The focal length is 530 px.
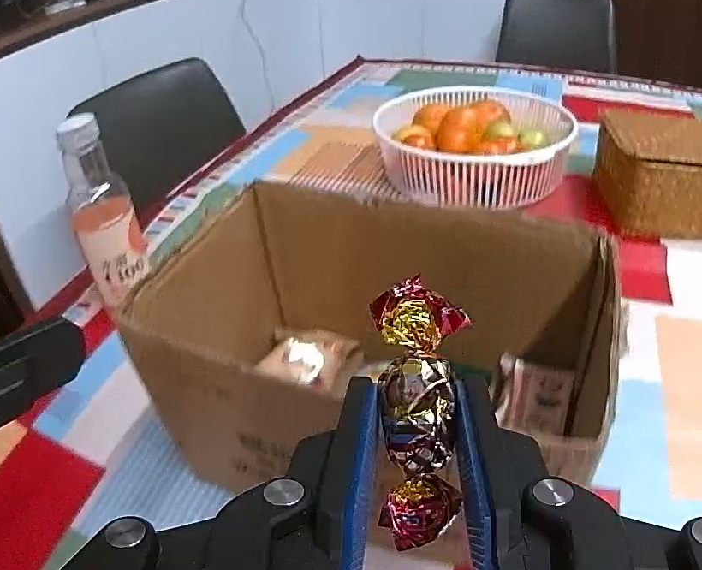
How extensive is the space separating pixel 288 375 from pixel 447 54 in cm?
185.5

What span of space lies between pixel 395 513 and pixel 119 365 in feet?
1.29

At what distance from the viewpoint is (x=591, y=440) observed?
165 millimetres

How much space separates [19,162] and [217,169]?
1.781ft

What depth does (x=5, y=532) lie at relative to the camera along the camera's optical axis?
0.30 m

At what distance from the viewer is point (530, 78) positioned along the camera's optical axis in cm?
100.7

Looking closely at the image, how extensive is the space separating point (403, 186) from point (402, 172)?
2.2 cm

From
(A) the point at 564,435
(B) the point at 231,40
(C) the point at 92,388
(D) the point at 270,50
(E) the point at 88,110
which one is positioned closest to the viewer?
(A) the point at 564,435

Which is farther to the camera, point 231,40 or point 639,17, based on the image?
point 639,17

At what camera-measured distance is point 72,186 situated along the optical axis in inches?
16.45

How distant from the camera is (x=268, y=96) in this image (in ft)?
5.72

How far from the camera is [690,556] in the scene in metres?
0.06

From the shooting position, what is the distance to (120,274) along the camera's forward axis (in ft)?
1.50

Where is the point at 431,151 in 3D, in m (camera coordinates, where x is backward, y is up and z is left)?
(-0.577, 0.150, -0.089)

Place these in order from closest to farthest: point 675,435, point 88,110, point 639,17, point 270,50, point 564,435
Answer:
point 564,435, point 675,435, point 88,110, point 270,50, point 639,17

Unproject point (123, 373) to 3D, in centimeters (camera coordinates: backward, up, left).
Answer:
(-43.1, -7.9, 20.1)

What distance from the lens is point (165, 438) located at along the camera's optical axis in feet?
1.22

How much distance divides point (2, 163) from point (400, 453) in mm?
1090

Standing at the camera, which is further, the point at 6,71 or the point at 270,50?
the point at 270,50

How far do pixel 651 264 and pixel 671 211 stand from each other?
0.07 metres

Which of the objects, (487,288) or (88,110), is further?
(88,110)

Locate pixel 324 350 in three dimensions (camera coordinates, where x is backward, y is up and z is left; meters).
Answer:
(-0.366, -0.046, 0.019)

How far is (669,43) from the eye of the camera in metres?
1.90
